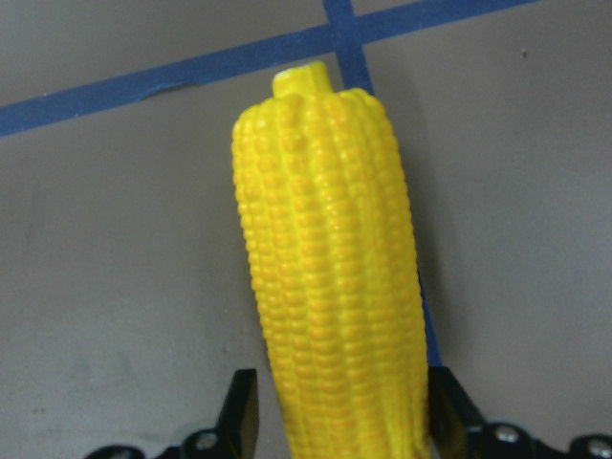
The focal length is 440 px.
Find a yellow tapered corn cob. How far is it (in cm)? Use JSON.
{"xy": [321, 195], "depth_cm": 11.9}
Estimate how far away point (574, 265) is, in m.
0.17
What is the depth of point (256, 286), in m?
0.13
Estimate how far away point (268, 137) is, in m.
0.12
